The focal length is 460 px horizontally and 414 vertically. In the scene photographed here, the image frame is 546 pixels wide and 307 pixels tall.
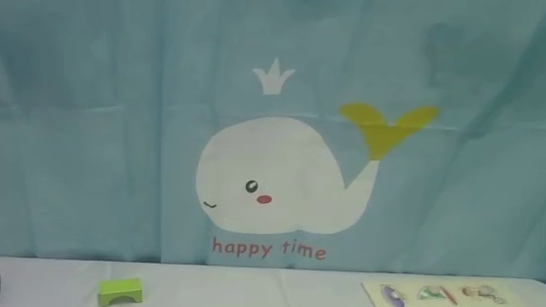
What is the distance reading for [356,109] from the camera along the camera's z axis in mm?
641

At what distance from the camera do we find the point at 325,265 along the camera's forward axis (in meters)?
0.774

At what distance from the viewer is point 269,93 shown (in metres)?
0.617

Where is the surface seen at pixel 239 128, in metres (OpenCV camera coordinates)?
(-0.045, -0.037, 0.636)

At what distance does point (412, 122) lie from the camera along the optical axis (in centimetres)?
66.5

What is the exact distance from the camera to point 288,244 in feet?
2.423

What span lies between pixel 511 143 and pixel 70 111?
0.592 metres

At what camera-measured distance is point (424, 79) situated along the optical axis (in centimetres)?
63.9

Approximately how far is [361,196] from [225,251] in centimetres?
22.4

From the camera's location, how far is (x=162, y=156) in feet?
2.058

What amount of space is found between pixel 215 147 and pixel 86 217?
23.3 centimetres

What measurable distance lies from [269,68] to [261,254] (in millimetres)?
328

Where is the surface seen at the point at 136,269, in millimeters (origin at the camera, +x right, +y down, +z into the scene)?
(-211, 201, 684)

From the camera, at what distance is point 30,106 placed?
0.567 meters

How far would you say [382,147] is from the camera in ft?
2.219

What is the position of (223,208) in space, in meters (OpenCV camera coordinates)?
(-0.071, 0.090, 0.685)

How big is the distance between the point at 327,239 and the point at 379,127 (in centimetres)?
21.0
